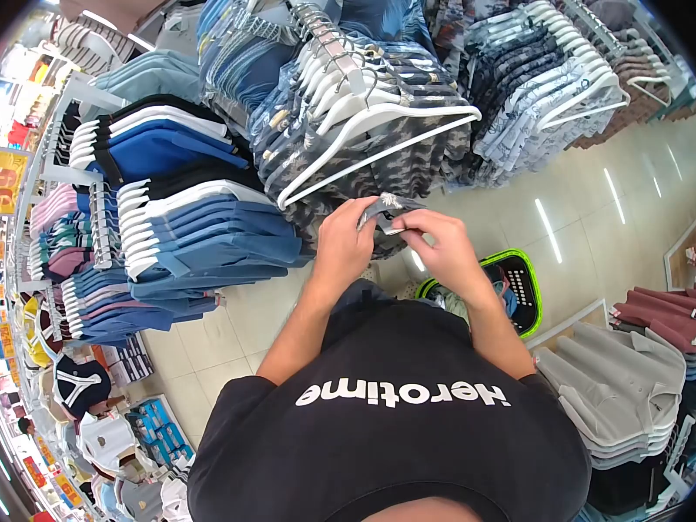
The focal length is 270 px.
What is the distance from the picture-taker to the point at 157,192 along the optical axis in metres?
0.477

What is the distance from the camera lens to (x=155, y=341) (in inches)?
76.30

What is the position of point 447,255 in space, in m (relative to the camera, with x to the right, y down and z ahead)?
(0.120, -0.008, 0.307)

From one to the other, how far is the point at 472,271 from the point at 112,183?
28.81 inches

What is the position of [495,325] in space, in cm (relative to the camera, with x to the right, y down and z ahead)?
(20.4, 8.6, 31.9)

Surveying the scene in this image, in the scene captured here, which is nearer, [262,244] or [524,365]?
[524,365]

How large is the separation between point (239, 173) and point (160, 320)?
2.132 ft

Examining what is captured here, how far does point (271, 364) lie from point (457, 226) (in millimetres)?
323

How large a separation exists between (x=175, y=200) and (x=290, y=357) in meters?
0.428

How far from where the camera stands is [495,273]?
1.137 metres

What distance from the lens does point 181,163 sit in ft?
1.615

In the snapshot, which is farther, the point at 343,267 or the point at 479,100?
the point at 479,100

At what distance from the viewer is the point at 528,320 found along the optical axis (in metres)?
0.970

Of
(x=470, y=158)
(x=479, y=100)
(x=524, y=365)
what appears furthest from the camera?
(x=470, y=158)

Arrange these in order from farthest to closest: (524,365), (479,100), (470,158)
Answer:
(470,158)
(479,100)
(524,365)

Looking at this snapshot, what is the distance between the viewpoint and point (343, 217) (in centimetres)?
33.7

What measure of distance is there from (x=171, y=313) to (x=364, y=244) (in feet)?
2.822

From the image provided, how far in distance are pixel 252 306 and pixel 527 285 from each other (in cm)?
158.2

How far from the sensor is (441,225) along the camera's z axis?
30.6 cm

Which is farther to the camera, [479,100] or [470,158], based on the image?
[470,158]

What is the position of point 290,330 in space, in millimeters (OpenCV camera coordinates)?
(-82, 98, 363)

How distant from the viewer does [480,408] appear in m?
0.215

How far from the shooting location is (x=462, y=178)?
127.9cm
